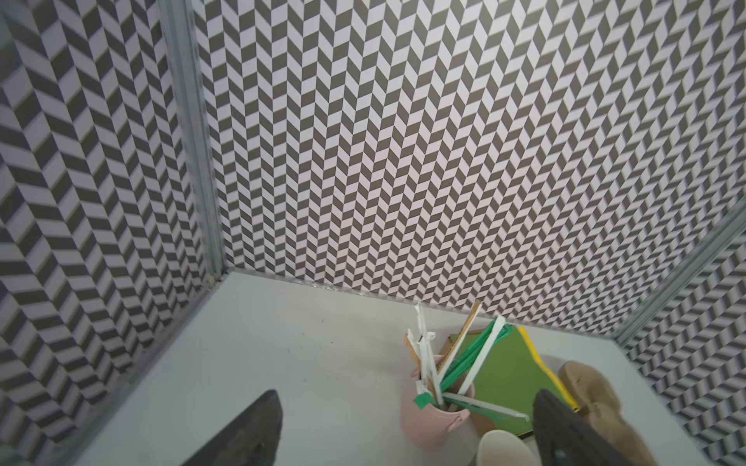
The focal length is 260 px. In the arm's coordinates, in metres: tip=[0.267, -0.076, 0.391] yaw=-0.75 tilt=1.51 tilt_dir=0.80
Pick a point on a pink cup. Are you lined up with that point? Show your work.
Pink cup: at (428, 423)
Going straight down, the gripper lands: below the picture
Error right in the picture ≈ 0.129 m
Error up in the picture ≈ 0.157 m
Picture right, in the arm's axes = (cos(yaw), sin(yaw)) = (cos(-0.75), sin(-0.75)) = (0.732, -0.682)
Picture up, in the arm's axes = (-sin(yaw), cos(yaw)) = (0.682, 0.732)
Move = error right × picture right + error up × picture up = 0.129 × (0.732, -0.682) + 0.157 × (0.682, 0.732) = (0.202, 0.027) m
Goal = tip + move = (0.267, -0.076) + (0.202, 0.027) = (0.469, -0.049) m
Length of the move = √(0.202² + 0.027²) = 0.204 m
Lined up (within 0.02 m)? 0.204 ≥ 0.02, so no
